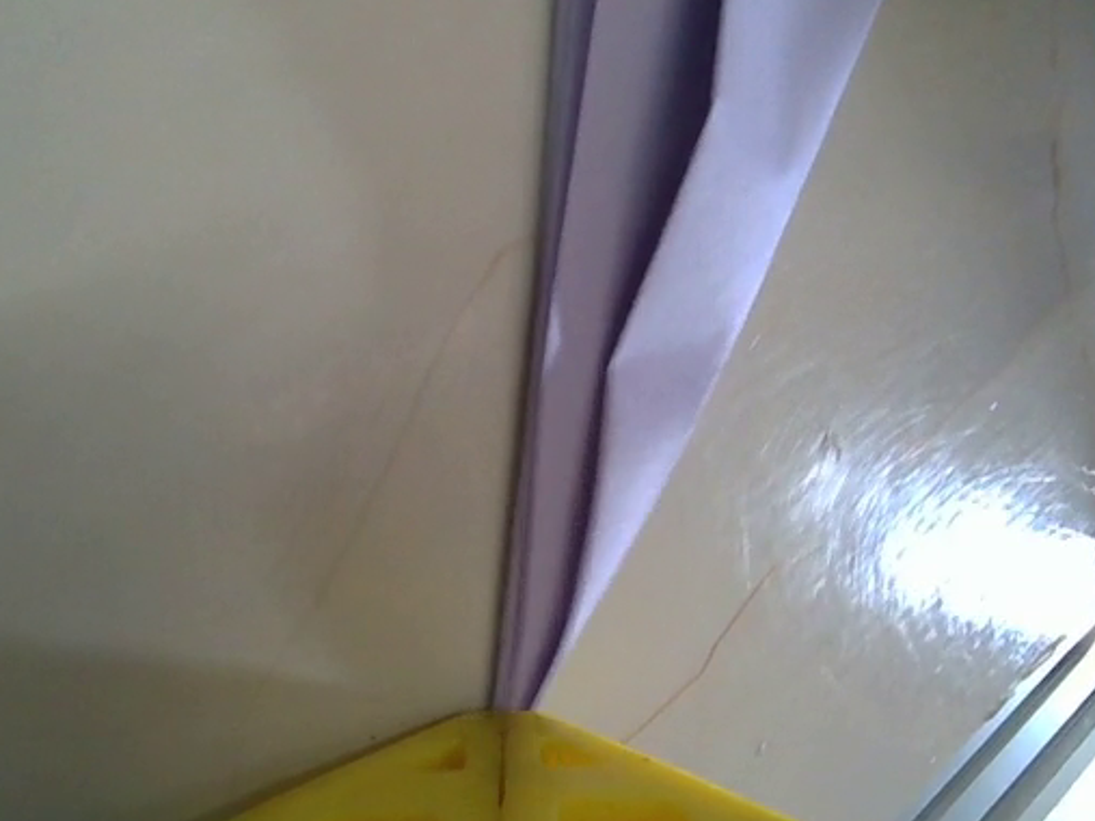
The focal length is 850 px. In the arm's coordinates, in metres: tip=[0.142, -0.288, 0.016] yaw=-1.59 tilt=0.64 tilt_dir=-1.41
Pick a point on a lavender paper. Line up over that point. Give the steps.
Lavender paper: at (661, 251)
Going straight down, the gripper lands at: (490, 745)
Gap right in the picture ~ 0.020 m
Gap up in the picture ~ 0.053 m
Picture right, in the arm's axes = (cos(yaw), sin(yaw)) = (cos(-1.59), sin(-1.59)) = (-0.019, -1.000)
Picture up, in the arm's axes = (-sin(yaw), cos(yaw)) = (1.000, -0.019)
Move = gap right * picture right + gap up * picture up = 0.020 * (-0.019, -1.000) + 0.053 * (1.000, -0.019) = (0.053, -0.021) m
Target = tip + move = (0.142, -0.288) + (0.053, -0.021) = (0.195, -0.309) m
Distance to move = sqrt(0.053**2 + (-0.021)**2) = 0.057 m
Lined up before moving (within 0.02 m)? 0.057 >= 0.02, so no
